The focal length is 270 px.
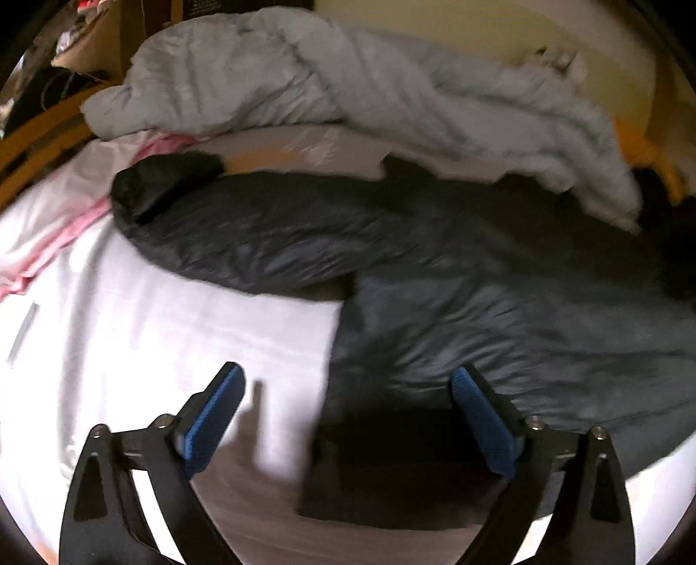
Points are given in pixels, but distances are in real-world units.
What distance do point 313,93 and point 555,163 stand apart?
0.573 meters

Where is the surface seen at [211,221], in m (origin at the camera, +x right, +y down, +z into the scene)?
(-0.115, -0.059, 0.203)

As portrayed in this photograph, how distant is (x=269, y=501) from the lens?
9.5cm

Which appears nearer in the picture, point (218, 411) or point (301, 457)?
point (218, 411)

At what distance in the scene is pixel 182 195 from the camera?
24.0cm

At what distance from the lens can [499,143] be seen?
402 millimetres

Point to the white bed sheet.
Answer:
(152, 330)

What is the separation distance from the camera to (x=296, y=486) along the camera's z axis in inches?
4.01

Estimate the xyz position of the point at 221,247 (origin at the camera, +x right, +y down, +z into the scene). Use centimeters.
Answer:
(-9.2, -3.2, 18.1)

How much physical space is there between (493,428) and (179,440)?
10.1cm

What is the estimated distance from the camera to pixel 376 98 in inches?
14.89

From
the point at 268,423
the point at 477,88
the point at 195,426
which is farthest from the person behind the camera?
the point at 477,88

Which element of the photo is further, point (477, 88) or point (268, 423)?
point (477, 88)

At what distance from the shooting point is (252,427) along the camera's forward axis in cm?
11.9

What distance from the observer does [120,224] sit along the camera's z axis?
0.639 ft

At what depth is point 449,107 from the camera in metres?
0.355

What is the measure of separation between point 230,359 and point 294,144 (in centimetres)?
39.3

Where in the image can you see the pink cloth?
(65, 209)

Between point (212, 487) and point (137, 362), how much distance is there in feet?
0.316
